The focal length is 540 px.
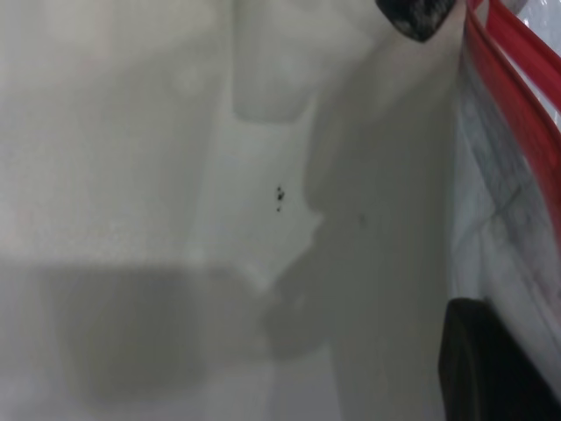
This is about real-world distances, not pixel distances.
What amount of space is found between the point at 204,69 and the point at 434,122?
9.1cm

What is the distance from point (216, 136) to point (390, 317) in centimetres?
8.8

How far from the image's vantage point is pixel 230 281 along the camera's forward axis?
0.173 m

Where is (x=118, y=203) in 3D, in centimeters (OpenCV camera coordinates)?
(-5.1, -0.4, 16.3)

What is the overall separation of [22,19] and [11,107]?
0.027 meters

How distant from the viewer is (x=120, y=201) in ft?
0.534

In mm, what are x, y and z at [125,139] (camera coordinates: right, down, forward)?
(-49, -24, 165)

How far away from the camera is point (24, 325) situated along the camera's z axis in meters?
0.150

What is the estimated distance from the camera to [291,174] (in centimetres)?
18.6

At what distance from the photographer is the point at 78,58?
16.4 centimetres

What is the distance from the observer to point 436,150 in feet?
0.683

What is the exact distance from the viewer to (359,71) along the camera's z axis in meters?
0.202

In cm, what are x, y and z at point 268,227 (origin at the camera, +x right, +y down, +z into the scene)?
(-0.6, 0.4, 18.0)

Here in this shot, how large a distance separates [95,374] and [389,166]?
0.400 ft

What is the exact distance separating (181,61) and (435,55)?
3.99 inches

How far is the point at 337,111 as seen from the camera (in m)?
0.196

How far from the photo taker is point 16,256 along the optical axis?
0.497 ft

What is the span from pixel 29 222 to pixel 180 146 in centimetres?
4.9
